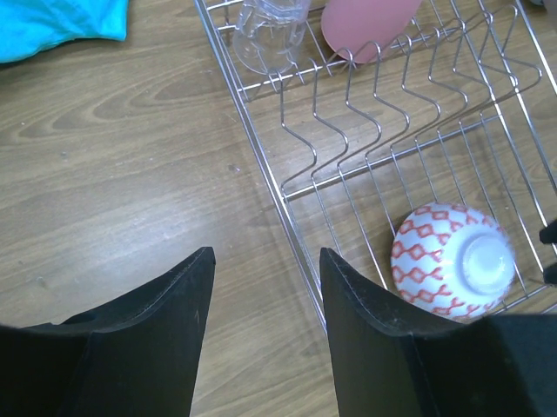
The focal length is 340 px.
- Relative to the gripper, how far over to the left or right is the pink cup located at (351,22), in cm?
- 6.9 centimetres right, roughly.
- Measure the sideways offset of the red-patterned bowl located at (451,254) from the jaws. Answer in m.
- For the red-patterned bowl located at (451,254): 0.147 metres right.
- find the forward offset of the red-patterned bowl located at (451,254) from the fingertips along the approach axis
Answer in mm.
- About 72 millimetres, forward only.
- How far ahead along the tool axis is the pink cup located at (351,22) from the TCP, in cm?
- Approx. 23.9 centimetres.
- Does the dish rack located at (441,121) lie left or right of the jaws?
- right
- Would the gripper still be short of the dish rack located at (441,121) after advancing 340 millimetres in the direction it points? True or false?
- false
